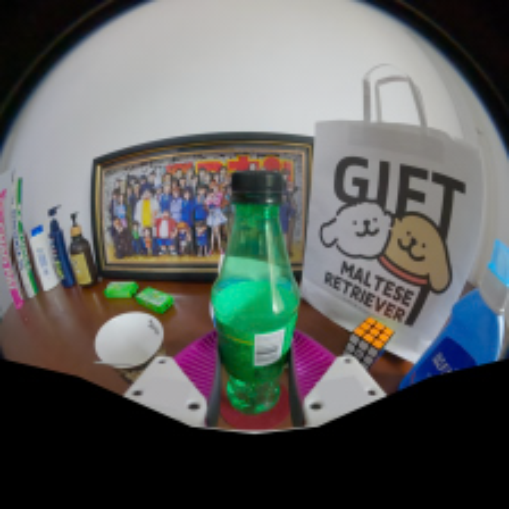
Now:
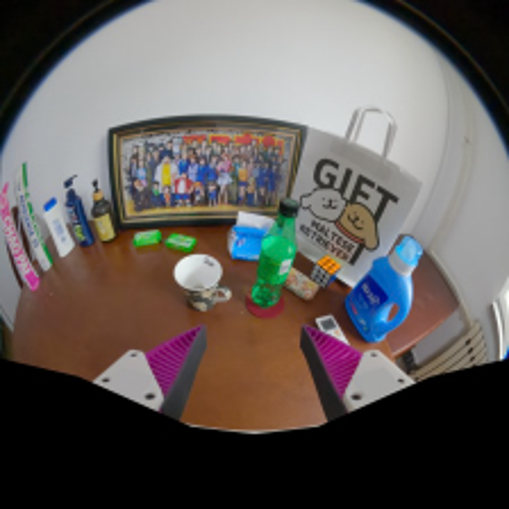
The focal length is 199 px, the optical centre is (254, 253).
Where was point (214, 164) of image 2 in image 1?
[202, 198]
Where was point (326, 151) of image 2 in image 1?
[344, 145]
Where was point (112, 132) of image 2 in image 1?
[96, 163]
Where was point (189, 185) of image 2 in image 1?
[173, 226]
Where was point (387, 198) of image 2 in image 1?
[451, 190]
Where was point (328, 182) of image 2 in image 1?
[358, 194]
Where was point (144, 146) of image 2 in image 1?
[126, 179]
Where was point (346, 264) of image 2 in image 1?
[402, 327]
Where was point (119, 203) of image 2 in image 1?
[100, 245]
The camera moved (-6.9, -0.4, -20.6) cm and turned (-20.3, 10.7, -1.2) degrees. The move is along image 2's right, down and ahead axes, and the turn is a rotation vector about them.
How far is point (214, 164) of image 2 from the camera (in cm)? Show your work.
In image 1: (202, 198)
Lens distortion: too large to triangulate
Estimated depth ≈ 54.5 cm
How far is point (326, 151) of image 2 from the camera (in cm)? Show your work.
In image 1: (344, 145)
Lens distortion: too large to triangulate
Estimated depth ≈ 41.4 cm
